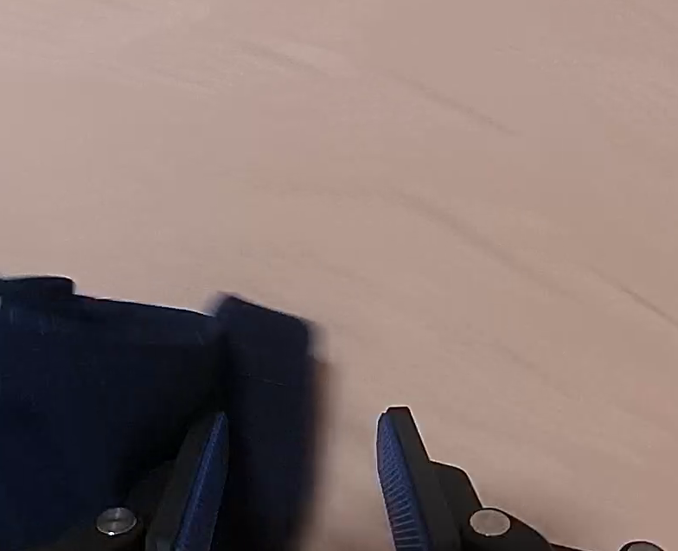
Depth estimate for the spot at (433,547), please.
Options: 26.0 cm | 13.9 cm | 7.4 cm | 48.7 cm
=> 7.4 cm
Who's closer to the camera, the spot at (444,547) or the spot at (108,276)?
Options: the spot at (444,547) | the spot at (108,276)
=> the spot at (444,547)
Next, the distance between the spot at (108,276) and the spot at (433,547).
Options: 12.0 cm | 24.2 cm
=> 12.0 cm
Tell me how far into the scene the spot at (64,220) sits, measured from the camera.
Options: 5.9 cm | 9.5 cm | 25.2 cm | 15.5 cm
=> 15.5 cm
